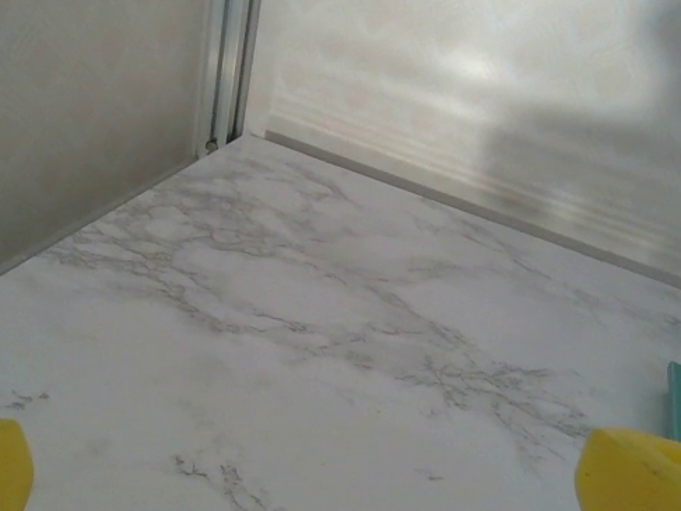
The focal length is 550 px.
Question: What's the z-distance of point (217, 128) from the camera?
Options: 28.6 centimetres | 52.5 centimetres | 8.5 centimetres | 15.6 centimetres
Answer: 52.5 centimetres

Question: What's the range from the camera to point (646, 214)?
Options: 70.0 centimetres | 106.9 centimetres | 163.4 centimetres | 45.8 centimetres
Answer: 45.8 centimetres

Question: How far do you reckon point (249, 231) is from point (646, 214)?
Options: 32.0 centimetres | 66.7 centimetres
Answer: 32.0 centimetres

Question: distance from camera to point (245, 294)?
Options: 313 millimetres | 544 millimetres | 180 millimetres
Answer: 313 millimetres

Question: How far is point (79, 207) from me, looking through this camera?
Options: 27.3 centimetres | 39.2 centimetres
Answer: 39.2 centimetres

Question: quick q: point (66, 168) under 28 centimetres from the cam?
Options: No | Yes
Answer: No

